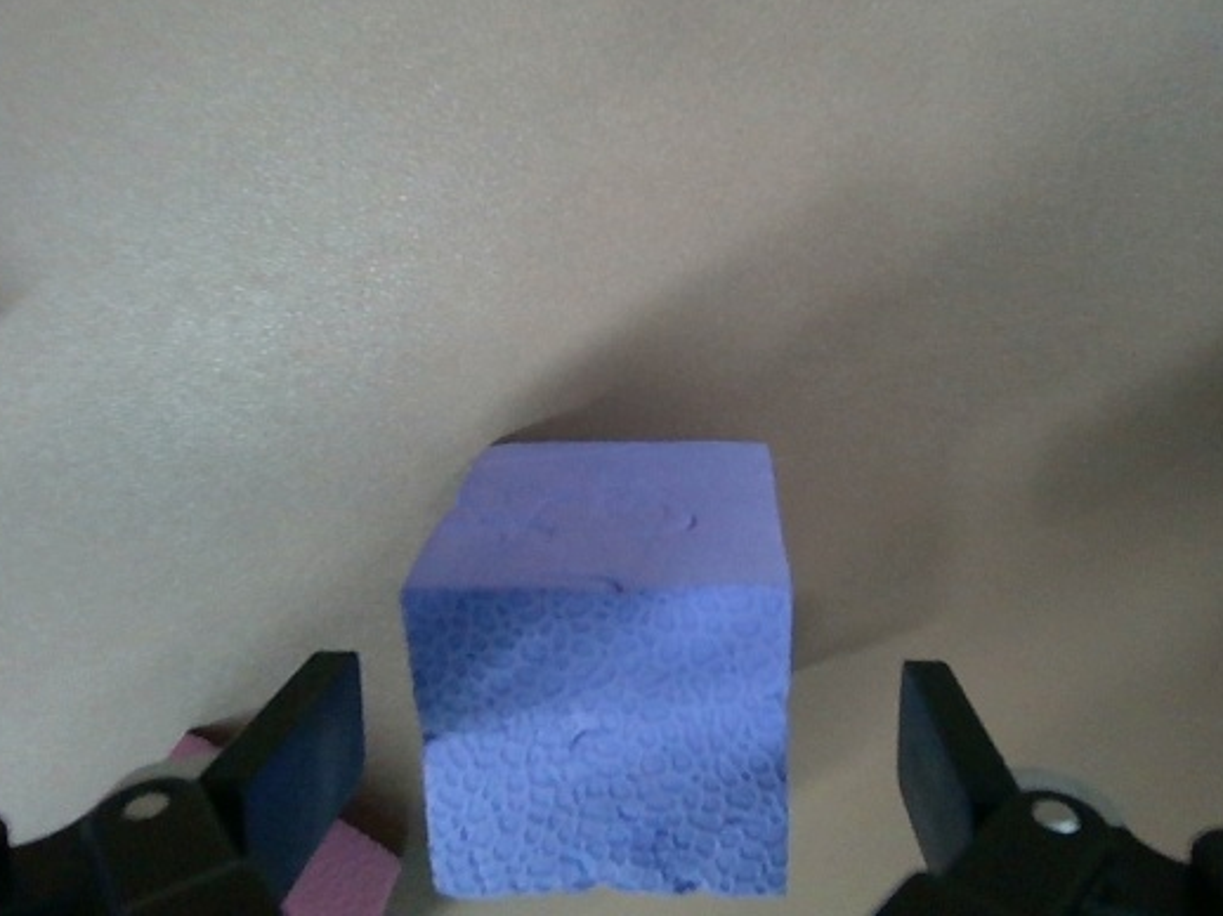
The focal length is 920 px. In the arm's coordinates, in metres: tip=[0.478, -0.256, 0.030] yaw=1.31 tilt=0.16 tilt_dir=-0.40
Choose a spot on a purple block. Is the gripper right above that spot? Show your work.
Purple block: pixel (600, 707)
Going straight down, the gripper lands at: (632, 705)
Gap right in the picture ≈ -0.003 m
Gap up in the picture ≈ 0.015 m
Picture right, in the arm's axes = (cos(yaw), sin(yaw)) = (cos(1.31), sin(1.31)) = (0.258, 0.966)
Picture up, in the arm's axes = (-sin(yaw), cos(yaw)) = (-0.966, 0.258)
Move = gap right × picture right + gap up × picture up = -0.003 × (0.258, 0.966) + 0.015 × (-0.966, 0.258) = (-0.015, 0.001) m
Goal = tip + move = (0.478, -0.256) + (-0.015, 0.001) = (0.463, -0.255) m
Distance to move = √((-0.015)² + 0.001²) = 0.015 m
Lined up (within 0.02 m)? 0.015 < 0.02, so yes
